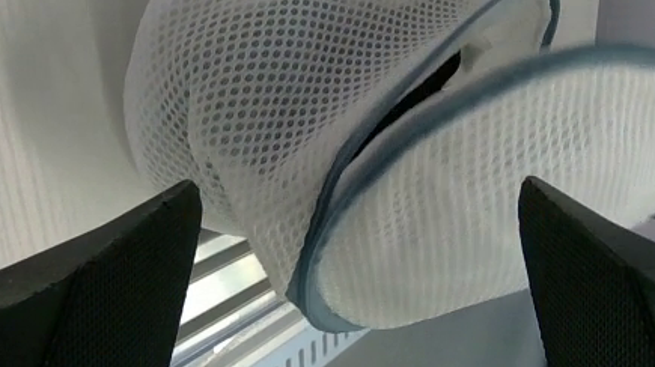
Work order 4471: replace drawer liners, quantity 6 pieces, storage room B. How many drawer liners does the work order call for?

6 pieces

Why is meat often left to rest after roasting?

So it keeps more of its juices

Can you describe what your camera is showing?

Two dark gripper fingers reach in from the lower corners toward a white mesh fabric item with blue-grey trim, which lies on a pale surface beside some shiny metallic rails.

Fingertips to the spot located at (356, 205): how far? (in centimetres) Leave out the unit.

3.2

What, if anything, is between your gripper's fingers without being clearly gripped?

White mesh fabric with blue-grey edging

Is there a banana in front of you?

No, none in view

